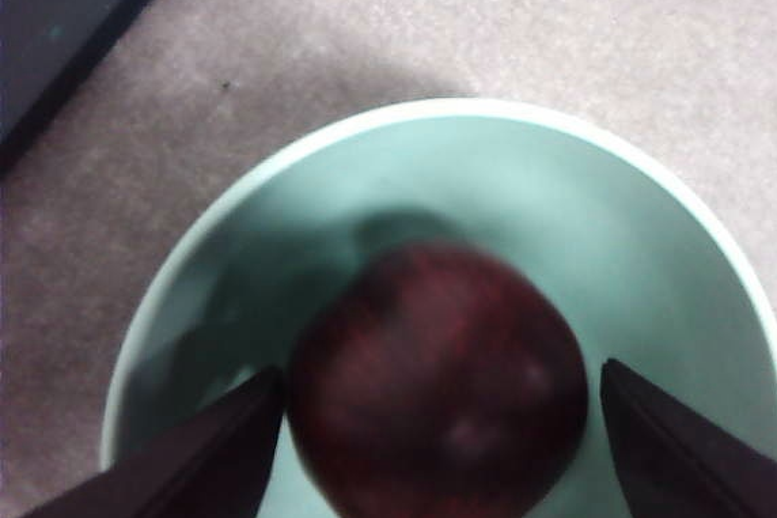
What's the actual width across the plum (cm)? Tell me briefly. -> Around 5.1 centimetres across.
